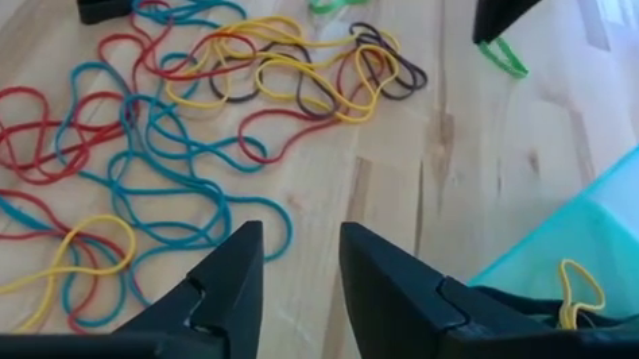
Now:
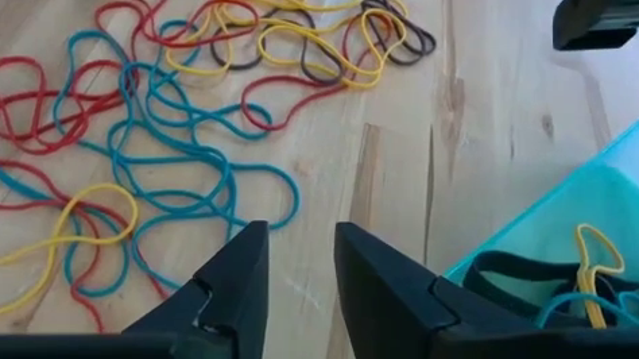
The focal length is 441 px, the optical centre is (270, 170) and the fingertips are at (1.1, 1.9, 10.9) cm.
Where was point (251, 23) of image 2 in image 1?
[249, 57]
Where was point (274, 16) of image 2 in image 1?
[271, 50]
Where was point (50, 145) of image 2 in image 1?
[52, 175]
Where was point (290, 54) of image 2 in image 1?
[286, 88]
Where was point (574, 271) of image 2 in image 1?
[557, 308]
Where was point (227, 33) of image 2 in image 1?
[225, 66]
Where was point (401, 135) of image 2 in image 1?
[391, 169]
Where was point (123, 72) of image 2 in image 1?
[124, 103]
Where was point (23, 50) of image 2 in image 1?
[28, 80]
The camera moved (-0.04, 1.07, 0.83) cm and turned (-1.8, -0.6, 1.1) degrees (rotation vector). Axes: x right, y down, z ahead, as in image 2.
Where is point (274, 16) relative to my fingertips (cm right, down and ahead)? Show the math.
In image 1: (271, 50)
Lens distortion: small
With the camera's turn undone = (271, 50) rotated by (1.8, 0.6, -1.1) degrees = (273, 35)
Disparity in y = 35 - 16 = 19 px
Pixels from centre = 35 - 170 = -135 px
Depth = (focal length * move down - pixels from centre * move ahead) / disparity = (441 * 1.07 - (-135) * 0.83) / 19 = (471.87 - (-112.05)) / 19 = 583.92 / 19 = 30.7 cm
Right of the camera = (x - centre x) * depth / focal length = (274 - 270) * 30.7 / 441 = 0.3 cm
Down from the camera = (y - centre y) * depth / focal length = (16 - 170) * 30.7 / 441 = -10.7 cm
From the fingertips = (right, down, depth) - fingertips = (0.3, -10.7, 30.7) - (1.1, 1.9, 10.9) = (-0.8, -12.6, 19.8) cm
Between the fingers? no
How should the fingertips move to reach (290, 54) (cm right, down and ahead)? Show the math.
In image 1: (286, 88)
Lens distortion: small
With the camera's turn undone = (286, 88) rotated by (1.8, 0.6, -1.1) degrees = (289, 73)
Disparity in y = 73 - 54 = 19 px
Pixels from centre = 73 - 170 = -97 px
Depth = (focal length * move down - pixels from centre * move ahead) / disparity = (441 * 1.07 - (-97) * 0.83) / 19 = (471.87 - (-80.51)) / 19 = 552.38 / 19 = 29.1 cm
Right of the camera = (x - centre x) * depth / focal length = (290 - 270) * 29.1 / 441 = 1.3 cm
Down from the camera = (y - centre y) * depth / focal length = (54 - 170) * 29.1 / 441 = -7.7 cm
From the fingertips = (right, down, depth) - fingertips = (1.3, -7.7, 29.1) - (1.1, 1.9, 10.9) = (0.2, -9.6, 18.2) cm
Between the fingers? no
